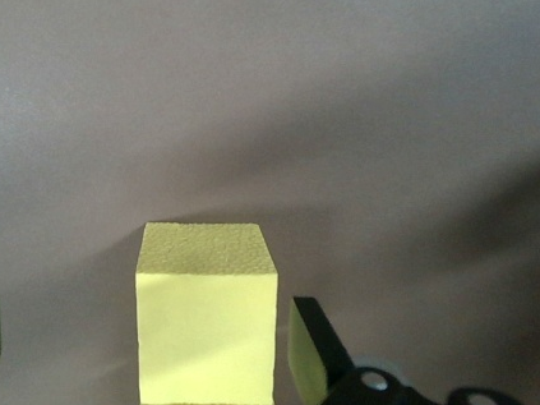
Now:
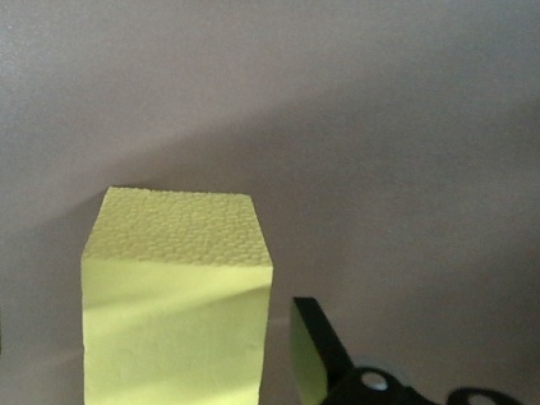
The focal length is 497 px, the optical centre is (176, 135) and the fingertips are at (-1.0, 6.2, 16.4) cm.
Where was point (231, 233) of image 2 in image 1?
[245, 252]
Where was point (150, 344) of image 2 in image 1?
[188, 339]
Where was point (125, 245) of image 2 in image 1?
[167, 264]
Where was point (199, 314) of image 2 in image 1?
[224, 314]
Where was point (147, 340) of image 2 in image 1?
[186, 336]
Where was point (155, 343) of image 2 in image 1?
[191, 338]
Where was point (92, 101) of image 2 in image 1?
[129, 155]
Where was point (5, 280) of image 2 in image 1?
[59, 304]
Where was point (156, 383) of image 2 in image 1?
[194, 371]
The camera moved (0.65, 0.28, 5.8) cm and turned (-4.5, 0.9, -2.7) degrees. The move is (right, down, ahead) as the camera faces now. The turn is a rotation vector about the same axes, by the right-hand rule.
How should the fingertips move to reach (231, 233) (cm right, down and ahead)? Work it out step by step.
In image 1: (245, 252)
Lens distortion: small
Corrected for the turn = (245, 252) rotated by (4.5, -0.9, 2.7) degrees = (231, 214)
Parallax in y = 214 - 233 = -19 px
Pixels from centre = 214 - 135 = 79 px
Depth = (focal length * move down - pixels from centre * move ahead) / parallax = (497 * 0.28 - 79 * 5.8) / (-19) = (139.16 - 458.2) / (-19) = -319.04 / (-19) = 16.8 cm
Right of the camera = (x - centre x) * depth / focal length = (231 - 176) * 16.8 / 497 = 1.9 cm
Down from the camera = (y - centre y) * depth / focal length = (233 - 135) * 16.8 / 497 = 3.3 cm
From the fingertips = (right, down, depth) - fingertips = (1.9, 3.3, 16.8) - (-1.0, 6.2, 16.4) = (2.9, -2.9, 0.4) cm
Between the fingers? no
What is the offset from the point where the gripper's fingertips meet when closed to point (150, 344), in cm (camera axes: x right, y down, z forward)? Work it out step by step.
In image 1: (188, 339)
Lens distortion: small
Corrected for the turn = (188, 339) rotated by (4.5, -0.9, 2.7) degrees = (172, 295)
Parallax in y = 295 - 344 = -49 px
Pixels from centre = 295 - 135 = 160 px
Depth = (focal length * move down - pixels from centre * move ahead) / parallax = (497 * 0.28 - 160 * 5.8) / (-49) = (139.16 - 928) / (-49) = -788.84 / (-49) = 16.1 cm
Right of the camera = (x - centre x) * depth / focal length = (150 - 176) * 16.1 / 497 = -0.8 cm
Down from the camera = (y - centre y) * depth / focal length = (344 - 135) * 16.1 / 497 = 6.8 cm
From the fingertips = (right, down, depth) - fingertips = (-0.8, 6.8, 16.1) - (-1.0, 6.2, 16.4) = (0.2, 0.6, -0.3) cm
Between the fingers? yes
